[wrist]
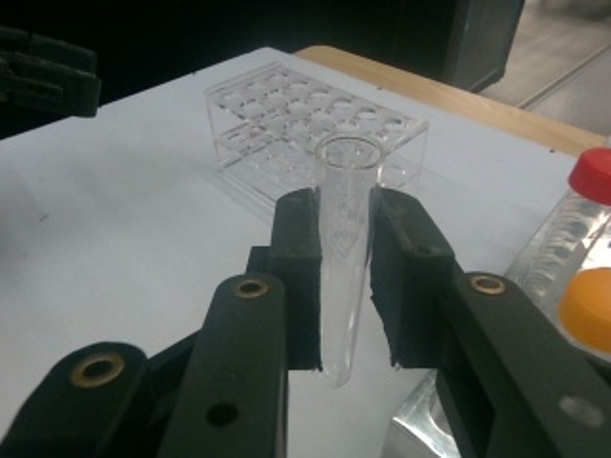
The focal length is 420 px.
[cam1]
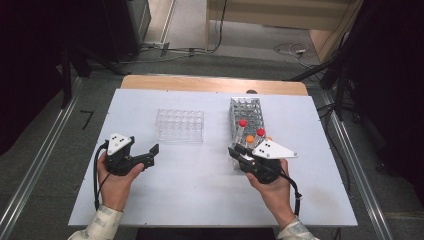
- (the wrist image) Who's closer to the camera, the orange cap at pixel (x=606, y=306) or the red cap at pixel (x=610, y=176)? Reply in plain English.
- Pretty sure it's the orange cap.
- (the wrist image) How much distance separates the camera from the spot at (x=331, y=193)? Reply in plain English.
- 0.085 m, roughly.
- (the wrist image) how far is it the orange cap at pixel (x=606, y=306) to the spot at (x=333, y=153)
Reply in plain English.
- ~0.079 m
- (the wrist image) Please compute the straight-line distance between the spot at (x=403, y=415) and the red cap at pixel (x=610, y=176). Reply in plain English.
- Somewhere around 0.102 m.
